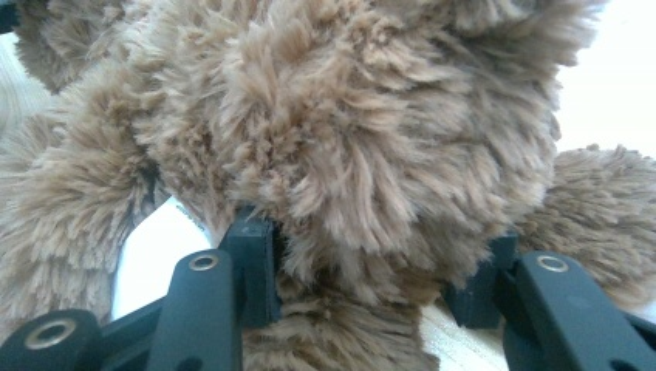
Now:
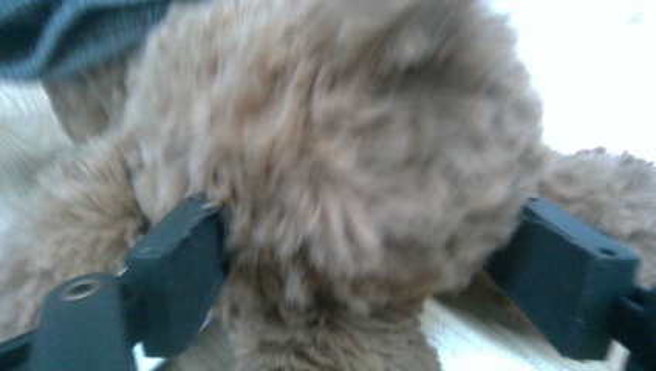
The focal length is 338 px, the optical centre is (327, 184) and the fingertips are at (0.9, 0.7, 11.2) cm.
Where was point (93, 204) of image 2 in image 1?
[53, 181]
